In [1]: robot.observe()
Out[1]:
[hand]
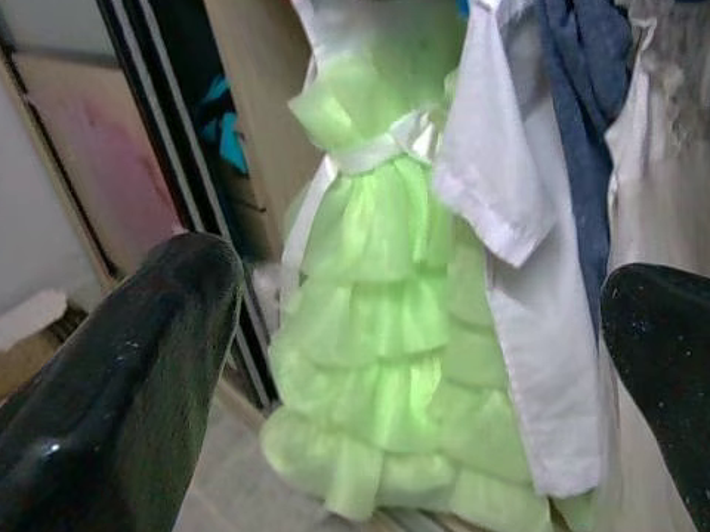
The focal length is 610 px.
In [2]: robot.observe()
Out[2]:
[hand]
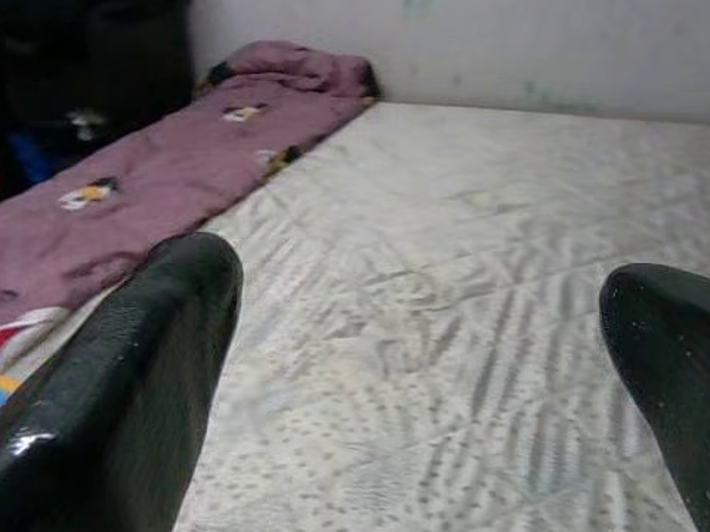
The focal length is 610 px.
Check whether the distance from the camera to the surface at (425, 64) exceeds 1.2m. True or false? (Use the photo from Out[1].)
false
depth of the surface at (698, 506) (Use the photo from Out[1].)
0.078m
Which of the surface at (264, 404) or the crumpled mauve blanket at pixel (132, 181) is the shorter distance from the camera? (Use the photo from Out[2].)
the surface at (264, 404)
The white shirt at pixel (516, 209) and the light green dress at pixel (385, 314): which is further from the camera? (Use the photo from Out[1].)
the light green dress
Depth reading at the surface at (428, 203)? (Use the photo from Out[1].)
0.666m
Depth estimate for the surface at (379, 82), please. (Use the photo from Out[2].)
1.562m
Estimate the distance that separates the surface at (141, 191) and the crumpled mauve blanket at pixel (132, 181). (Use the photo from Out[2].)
0.064m
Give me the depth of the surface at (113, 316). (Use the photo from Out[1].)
0.072m
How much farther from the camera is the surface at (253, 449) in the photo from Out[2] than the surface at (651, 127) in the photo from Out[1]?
0.129m
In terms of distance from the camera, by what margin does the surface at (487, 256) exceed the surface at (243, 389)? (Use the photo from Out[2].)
0.201m
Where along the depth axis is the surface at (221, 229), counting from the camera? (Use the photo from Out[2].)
0.988m
